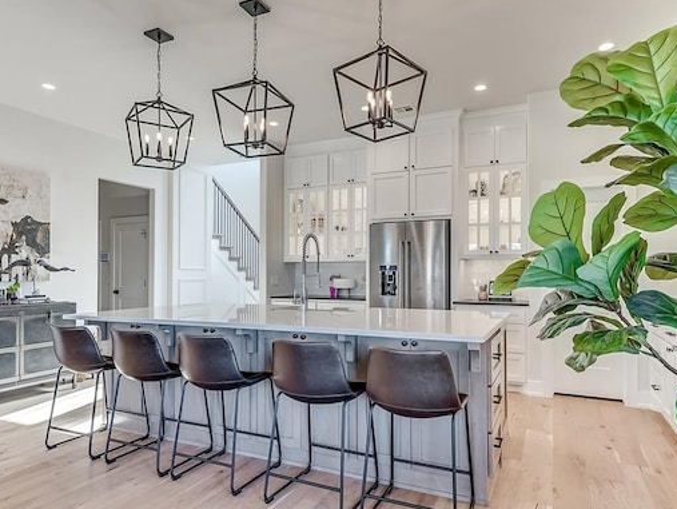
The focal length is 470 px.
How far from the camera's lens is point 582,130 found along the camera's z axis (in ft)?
14.6

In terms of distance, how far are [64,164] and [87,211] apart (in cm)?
60

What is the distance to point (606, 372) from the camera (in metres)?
4.53

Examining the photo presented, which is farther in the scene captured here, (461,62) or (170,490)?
(461,62)

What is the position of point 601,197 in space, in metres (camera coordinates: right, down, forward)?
(2.58, -0.56, 4.50)

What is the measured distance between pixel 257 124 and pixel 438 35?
59.9 inches

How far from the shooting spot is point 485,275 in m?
5.39

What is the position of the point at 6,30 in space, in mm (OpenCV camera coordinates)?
(-2390, -1617, 3361)

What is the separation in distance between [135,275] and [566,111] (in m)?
6.39

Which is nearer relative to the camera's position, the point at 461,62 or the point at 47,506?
the point at 47,506

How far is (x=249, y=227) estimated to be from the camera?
839 centimetres

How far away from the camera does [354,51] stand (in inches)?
144

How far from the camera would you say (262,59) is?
382cm

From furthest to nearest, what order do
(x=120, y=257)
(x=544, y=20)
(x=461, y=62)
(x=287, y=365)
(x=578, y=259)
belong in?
(x=120, y=257)
(x=461, y=62)
(x=544, y=20)
(x=287, y=365)
(x=578, y=259)

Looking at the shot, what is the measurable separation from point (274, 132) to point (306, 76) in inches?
73.8

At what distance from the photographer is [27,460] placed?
323cm

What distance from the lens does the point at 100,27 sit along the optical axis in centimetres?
331

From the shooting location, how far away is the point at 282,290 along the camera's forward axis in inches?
257

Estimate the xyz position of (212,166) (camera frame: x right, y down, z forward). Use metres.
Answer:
(-2.07, -1.46, 7.73)

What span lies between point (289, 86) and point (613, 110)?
3725mm

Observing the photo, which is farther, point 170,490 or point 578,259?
point 170,490

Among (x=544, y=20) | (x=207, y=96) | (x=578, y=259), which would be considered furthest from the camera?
(x=207, y=96)

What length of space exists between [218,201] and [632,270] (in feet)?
24.3
